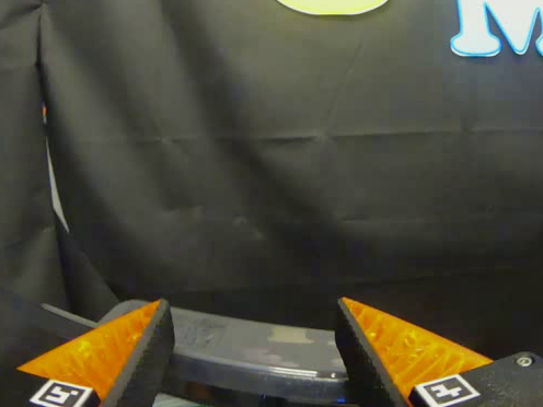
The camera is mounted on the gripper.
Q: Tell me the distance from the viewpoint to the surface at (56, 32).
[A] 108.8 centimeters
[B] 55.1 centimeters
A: [B]
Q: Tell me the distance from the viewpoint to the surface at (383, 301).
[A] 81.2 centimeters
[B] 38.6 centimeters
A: [A]
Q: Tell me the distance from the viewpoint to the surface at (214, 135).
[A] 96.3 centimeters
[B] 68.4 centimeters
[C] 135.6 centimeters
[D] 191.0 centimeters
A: [B]
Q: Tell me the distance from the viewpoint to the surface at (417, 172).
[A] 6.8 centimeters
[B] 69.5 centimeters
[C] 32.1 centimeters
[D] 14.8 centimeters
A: [B]
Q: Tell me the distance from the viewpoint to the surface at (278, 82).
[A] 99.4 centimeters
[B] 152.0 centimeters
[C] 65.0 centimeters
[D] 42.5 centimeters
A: [C]
